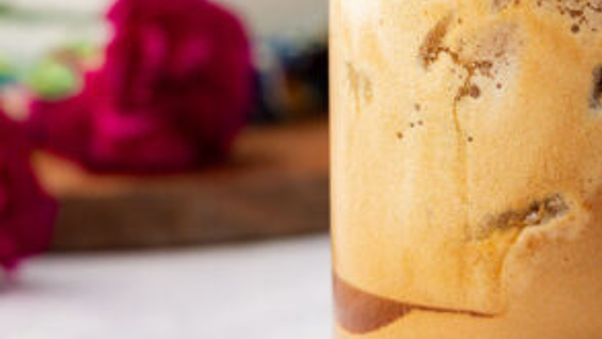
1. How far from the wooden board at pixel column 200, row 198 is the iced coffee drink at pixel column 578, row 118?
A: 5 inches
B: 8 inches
B
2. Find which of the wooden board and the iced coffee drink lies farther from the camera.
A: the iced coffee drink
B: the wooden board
B
